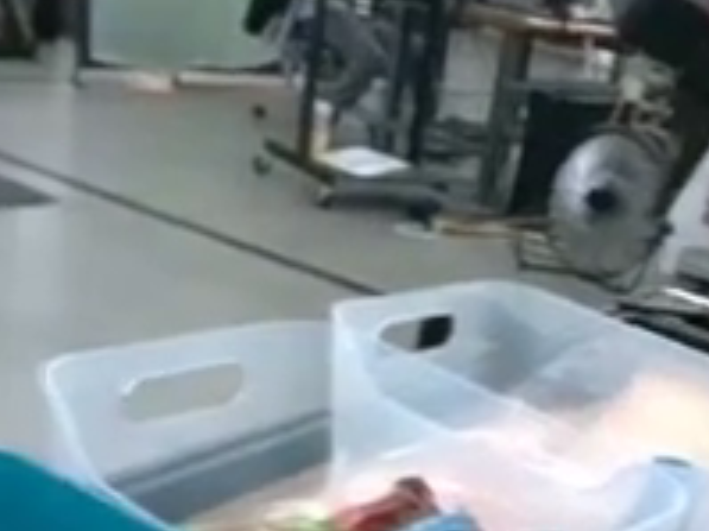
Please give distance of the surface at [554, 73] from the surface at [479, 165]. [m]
0.498 metres
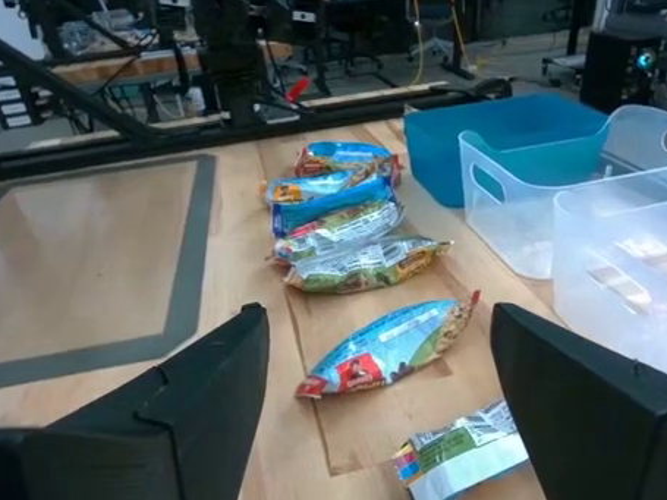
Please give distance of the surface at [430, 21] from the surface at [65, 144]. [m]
5.065 metres
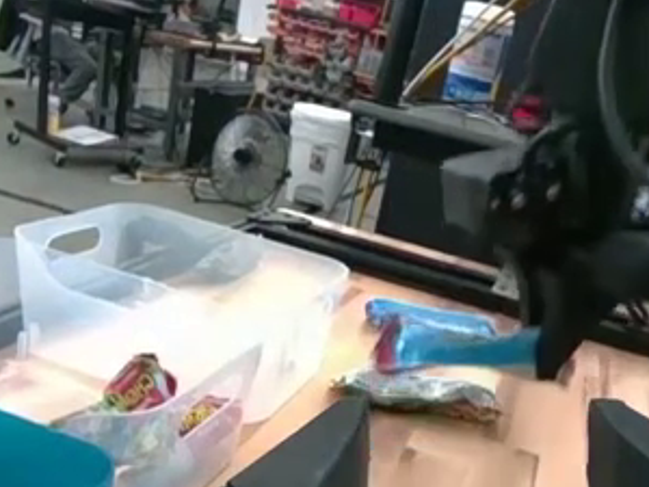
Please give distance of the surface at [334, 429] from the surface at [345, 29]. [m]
4.071 metres
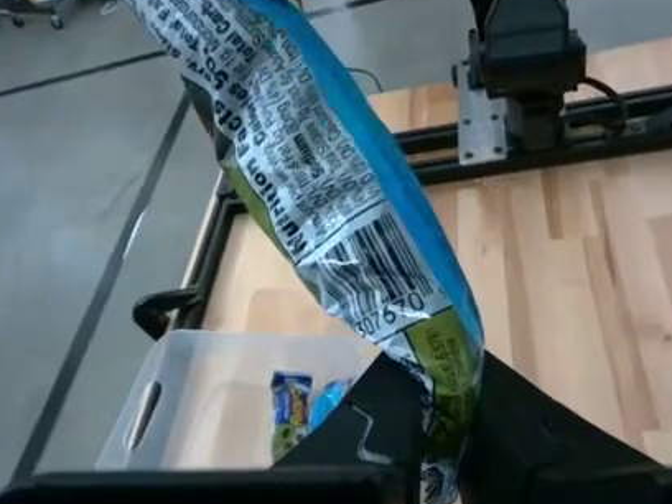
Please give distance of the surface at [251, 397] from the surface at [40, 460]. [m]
1.576 metres
